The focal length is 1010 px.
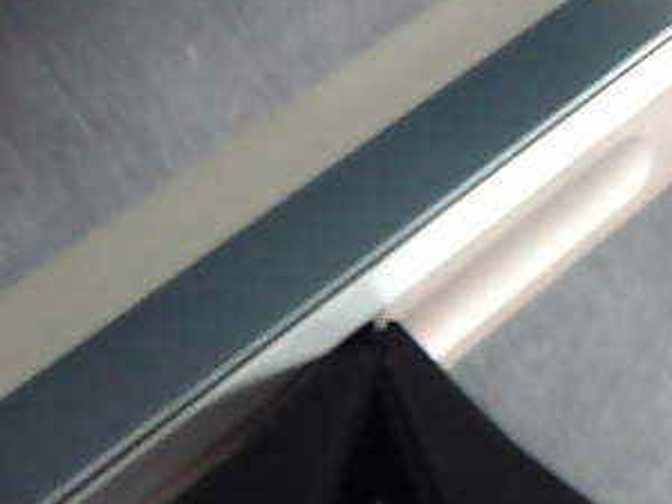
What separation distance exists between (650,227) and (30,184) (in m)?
0.191

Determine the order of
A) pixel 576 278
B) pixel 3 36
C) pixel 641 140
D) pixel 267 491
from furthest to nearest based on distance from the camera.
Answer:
pixel 576 278 → pixel 3 36 → pixel 641 140 → pixel 267 491

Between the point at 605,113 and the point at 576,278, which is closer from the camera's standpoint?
the point at 605,113

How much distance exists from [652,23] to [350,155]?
0.045 m

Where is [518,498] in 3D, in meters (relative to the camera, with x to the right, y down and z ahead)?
(0.016, 0.021, 0.088)

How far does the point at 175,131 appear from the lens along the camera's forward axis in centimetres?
26.5

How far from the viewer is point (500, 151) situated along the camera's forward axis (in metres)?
0.128

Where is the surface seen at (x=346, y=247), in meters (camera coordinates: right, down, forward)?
(0.001, -0.001, 0.127)

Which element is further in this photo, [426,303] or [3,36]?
[3,36]

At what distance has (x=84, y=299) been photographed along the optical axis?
142mm

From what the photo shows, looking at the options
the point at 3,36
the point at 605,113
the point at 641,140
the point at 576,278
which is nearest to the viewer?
the point at 605,113

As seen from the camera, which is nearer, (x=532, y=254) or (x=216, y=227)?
(x=216, y=227)

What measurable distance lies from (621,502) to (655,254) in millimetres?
78

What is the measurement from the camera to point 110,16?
10.52 inches

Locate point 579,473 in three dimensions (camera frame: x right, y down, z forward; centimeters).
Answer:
(7.5, 6.8, 31.9)

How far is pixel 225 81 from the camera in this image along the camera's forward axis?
0.871 feet

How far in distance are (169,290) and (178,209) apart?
0.060 ft

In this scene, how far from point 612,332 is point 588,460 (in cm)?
4.0

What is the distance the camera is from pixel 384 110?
14.6 centimetres

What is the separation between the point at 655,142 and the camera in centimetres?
17.7

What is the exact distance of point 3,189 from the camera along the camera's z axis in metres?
0.261

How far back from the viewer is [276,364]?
0.398ft

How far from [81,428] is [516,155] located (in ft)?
0.202
